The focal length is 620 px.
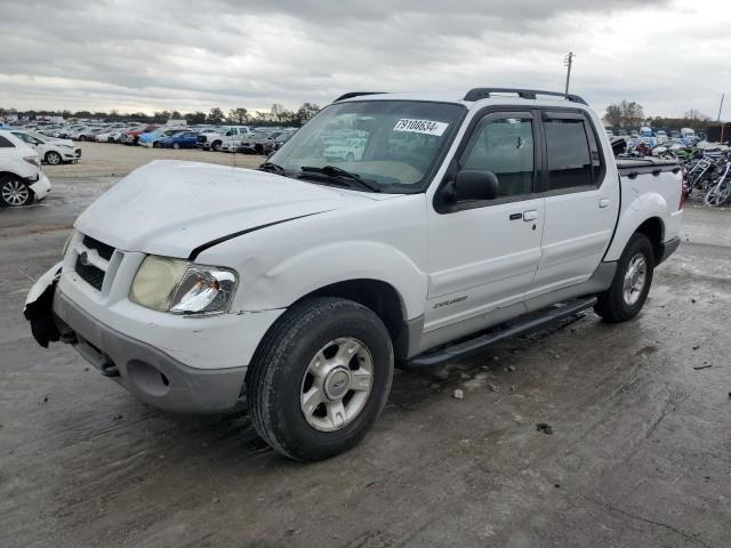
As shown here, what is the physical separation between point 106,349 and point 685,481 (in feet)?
9.80

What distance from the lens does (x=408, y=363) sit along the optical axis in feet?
12.2

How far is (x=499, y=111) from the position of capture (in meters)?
4.09

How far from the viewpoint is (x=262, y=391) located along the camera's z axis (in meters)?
2.93

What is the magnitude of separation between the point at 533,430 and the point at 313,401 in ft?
4.66

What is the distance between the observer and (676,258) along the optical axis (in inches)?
354

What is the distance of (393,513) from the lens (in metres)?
2.88

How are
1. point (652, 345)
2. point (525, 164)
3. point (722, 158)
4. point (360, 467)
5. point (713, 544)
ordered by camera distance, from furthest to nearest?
point (722, 158) → point (652, 345) → point (525, 164) → point (360, 467) → point (713, 544)

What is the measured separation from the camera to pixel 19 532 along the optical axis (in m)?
2.70

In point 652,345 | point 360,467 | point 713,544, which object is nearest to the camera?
point 713,544

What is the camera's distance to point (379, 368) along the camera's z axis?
3.40m

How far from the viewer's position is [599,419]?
3875mm

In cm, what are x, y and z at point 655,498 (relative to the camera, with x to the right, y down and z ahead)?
(142, 110, 306)

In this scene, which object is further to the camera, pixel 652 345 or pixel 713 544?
pixel 652 345

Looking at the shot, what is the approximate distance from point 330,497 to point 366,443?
552 millimetres

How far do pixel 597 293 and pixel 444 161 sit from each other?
2.62 meters

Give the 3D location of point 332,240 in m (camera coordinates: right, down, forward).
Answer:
(-0.16, -0.17, 3.08)

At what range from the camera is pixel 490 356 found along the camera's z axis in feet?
16.1

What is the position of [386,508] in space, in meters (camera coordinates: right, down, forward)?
(0.10, 1.10, 2.92)

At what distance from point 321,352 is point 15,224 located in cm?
965

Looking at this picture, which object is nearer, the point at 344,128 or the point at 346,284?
the point at 346,284

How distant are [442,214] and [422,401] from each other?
4.16 ft

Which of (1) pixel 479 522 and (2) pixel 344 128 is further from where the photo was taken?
(2) pixel 344 128
